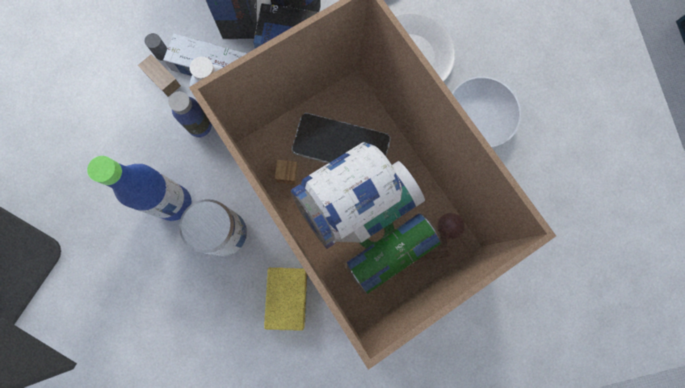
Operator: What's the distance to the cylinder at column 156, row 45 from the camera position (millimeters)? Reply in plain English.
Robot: Depth: 715mm.
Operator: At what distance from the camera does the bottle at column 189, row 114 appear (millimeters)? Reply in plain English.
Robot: It's about 652mm away.
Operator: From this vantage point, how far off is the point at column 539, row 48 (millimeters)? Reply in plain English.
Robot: About 785mm from the camera.
